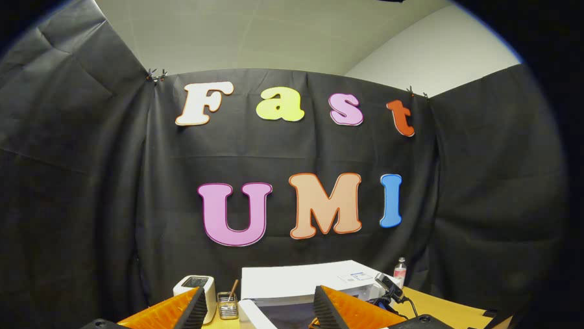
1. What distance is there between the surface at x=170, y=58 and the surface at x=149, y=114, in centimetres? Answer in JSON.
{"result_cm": 136.0}
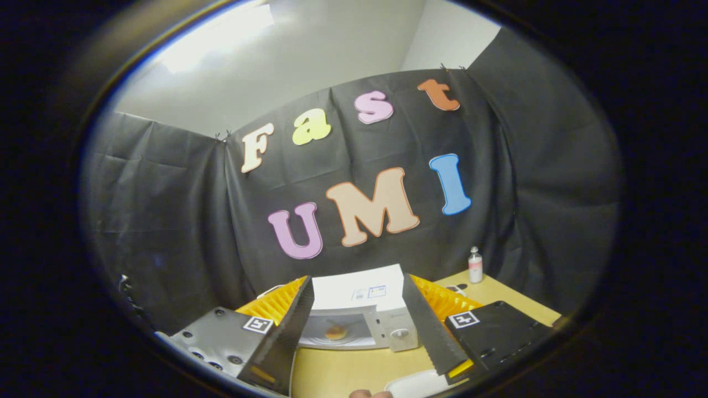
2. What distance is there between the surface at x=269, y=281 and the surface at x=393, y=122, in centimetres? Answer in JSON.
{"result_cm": 113.1}
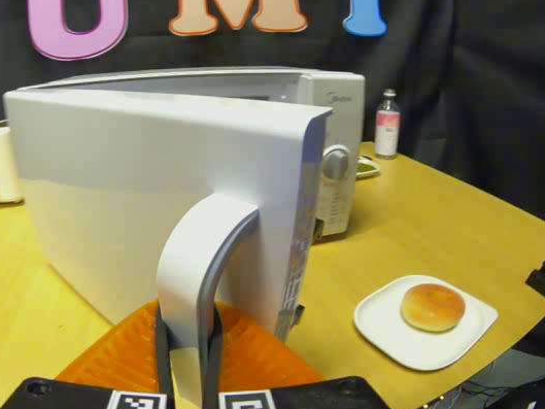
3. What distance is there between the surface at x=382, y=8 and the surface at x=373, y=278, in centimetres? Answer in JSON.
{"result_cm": 82.2}
